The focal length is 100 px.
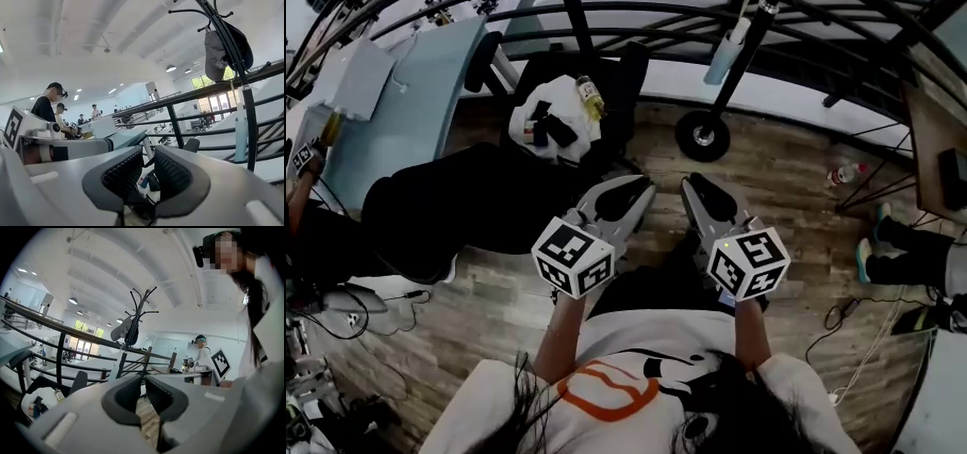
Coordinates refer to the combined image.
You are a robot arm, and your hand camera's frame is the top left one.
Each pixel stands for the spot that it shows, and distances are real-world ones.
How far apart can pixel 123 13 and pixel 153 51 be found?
252.7 centimetres

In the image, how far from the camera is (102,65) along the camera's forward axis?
386.5 centimetres

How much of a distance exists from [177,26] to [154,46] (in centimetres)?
140.6

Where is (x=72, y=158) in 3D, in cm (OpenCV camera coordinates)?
(-9.1, 6.1, 10.9)

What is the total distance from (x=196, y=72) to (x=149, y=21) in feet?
14.435

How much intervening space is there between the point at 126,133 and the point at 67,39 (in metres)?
3.314

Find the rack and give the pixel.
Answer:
(246,98)

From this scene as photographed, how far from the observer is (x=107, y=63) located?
3.880 meters

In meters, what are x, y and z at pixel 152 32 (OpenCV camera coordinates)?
(0.361, -3.091, 2.899)

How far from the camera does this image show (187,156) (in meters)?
0.076

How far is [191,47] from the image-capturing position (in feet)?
12.693

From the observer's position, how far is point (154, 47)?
388.4cm

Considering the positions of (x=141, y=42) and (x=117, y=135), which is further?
(x=141, y=42)

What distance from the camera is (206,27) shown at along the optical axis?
328 millimetres

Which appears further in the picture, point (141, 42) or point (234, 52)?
point (141, 42)

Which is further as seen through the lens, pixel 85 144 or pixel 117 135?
pixel 117 135

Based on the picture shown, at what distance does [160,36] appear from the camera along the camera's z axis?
3.178m

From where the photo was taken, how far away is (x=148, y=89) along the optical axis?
18.898 feet
